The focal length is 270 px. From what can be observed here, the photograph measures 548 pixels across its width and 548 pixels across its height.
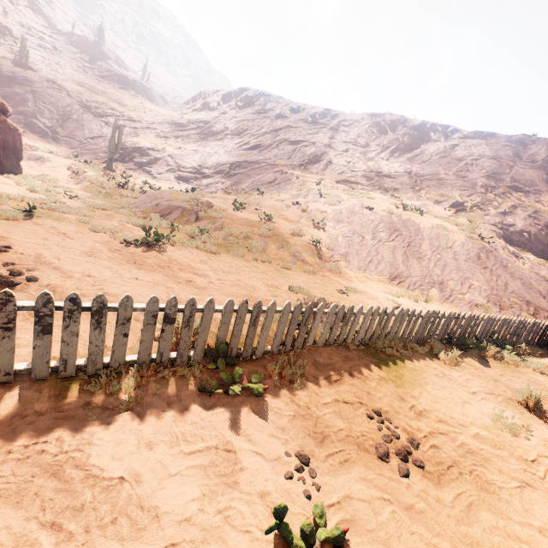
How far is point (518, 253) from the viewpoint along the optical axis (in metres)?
18.7

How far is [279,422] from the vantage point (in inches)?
131

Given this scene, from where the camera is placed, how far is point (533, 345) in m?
9.91

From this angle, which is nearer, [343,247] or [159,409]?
[159,409]

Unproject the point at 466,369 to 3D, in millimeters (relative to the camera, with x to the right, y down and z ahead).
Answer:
(4193, 2082, 5977)

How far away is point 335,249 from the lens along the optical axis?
1377 cm

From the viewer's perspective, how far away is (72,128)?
119ft

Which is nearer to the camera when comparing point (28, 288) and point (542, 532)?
point (542, 532)

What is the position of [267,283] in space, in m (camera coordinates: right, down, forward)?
(-0.19, 0.29, 8.00)

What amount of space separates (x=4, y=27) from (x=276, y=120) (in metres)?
53.8

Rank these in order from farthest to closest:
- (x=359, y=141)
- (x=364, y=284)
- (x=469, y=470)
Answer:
(x=359, y=141) > (x=364, y=284) > (x=469, y=470)

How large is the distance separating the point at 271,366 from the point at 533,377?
701 centimetres

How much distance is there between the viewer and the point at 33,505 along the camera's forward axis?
1.96m

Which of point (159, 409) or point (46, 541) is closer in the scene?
point (46, 541)

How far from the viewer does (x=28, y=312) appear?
3.95 metres

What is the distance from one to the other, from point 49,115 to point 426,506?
1995 inches

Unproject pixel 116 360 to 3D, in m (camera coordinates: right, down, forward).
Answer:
(-1.90, 1.05, 3.32)

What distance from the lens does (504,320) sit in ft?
28.0

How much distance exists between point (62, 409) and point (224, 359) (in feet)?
6.13

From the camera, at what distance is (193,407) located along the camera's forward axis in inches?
125

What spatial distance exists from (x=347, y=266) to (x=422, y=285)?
355 cm

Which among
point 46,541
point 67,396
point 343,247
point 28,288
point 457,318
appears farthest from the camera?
point 343,247

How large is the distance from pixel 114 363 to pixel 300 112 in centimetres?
5521
